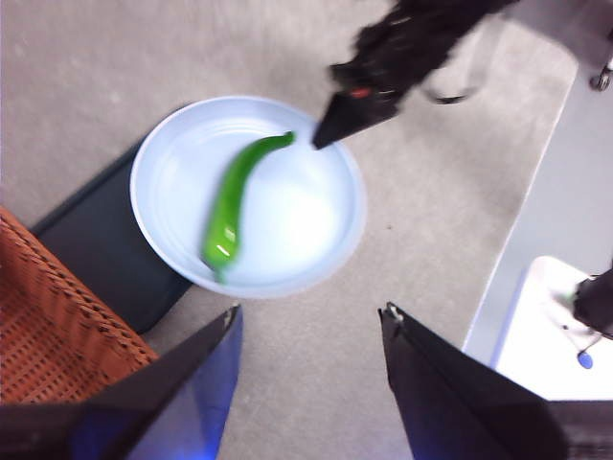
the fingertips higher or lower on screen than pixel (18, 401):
higher
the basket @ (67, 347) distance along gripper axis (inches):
8.2
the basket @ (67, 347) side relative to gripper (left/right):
left
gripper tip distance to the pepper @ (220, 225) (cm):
31.5
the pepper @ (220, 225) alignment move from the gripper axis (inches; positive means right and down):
-3.6, 3.0
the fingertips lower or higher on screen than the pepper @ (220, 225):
lower
